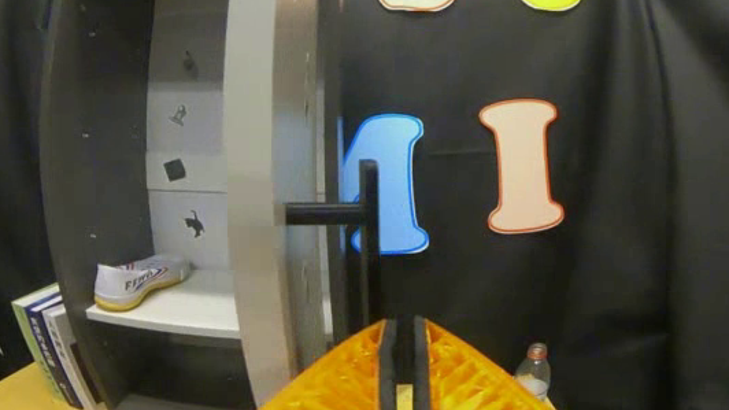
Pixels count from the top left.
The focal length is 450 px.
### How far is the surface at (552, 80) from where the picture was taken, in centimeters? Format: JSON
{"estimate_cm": 18.6}

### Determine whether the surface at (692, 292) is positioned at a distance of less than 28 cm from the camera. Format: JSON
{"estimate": true}

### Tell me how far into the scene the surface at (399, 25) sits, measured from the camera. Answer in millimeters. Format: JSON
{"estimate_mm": 192}

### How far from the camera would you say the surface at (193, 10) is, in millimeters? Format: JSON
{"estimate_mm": 165}

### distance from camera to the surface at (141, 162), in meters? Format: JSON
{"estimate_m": 0.174}

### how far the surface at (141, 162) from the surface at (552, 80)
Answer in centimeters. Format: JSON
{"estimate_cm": 18.8}

